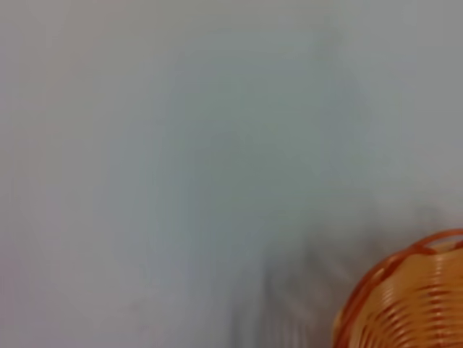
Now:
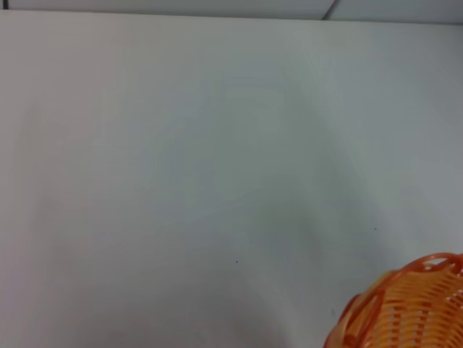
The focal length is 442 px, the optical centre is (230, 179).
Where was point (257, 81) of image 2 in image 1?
out of view
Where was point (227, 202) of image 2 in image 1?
out of view
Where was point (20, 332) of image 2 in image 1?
[316, 177]
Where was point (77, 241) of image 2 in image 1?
[381, 70]
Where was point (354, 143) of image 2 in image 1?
out of view
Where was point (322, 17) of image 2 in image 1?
out of view
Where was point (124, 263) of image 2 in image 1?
[444, 104]
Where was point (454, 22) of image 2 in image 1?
out of view
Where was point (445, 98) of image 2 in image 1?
out of view
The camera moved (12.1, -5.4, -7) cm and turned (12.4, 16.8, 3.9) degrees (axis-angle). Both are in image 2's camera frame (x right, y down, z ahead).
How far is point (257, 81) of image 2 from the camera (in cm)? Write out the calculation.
In image 1: out of view, so can't triangulate
Depth by eye ≈ 44.9 cm
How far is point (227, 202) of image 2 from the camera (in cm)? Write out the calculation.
In image 1: out of view, so can't triangulate
Depth by eye ≈ 38.4 cm
